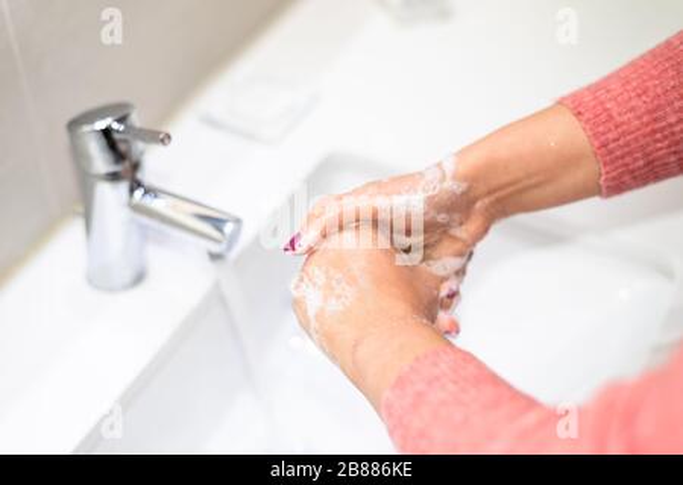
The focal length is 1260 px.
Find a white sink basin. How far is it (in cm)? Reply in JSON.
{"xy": [308, 397], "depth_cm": 91.5}
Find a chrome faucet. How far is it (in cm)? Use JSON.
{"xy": [132, 197], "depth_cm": 80.3}
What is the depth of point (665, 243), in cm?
91.0
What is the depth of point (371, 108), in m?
0.98
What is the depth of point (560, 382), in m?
0.91
